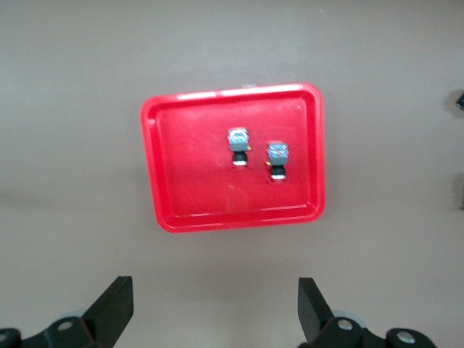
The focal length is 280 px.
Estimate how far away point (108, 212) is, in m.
0.580
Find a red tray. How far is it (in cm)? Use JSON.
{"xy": [201, 193], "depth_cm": 57.1}
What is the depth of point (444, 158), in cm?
55.7
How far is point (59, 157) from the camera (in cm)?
55.5
